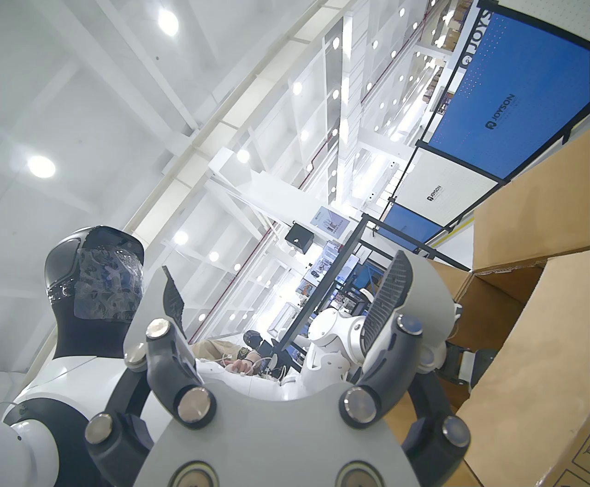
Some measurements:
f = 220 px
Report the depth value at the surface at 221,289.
5.955 metres
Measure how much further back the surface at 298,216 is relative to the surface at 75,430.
4.274 metres
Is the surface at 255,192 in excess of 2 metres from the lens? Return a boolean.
True
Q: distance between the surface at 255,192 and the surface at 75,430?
4.745 metres
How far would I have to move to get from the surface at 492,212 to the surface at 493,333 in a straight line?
0.214 metres
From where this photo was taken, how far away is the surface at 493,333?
0.373 metres
